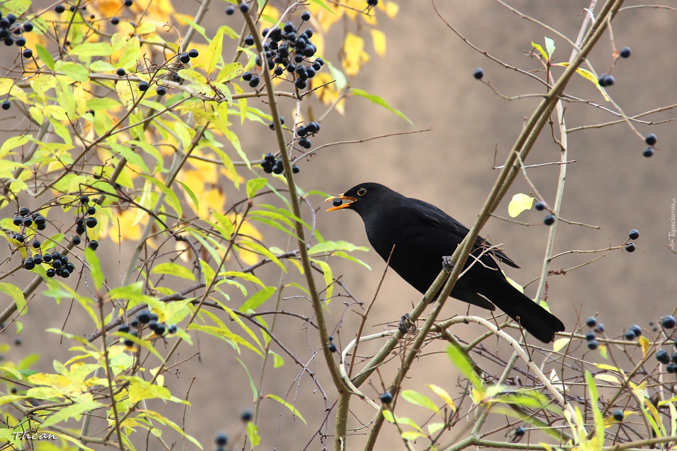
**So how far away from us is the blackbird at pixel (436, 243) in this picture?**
20.7 inches.

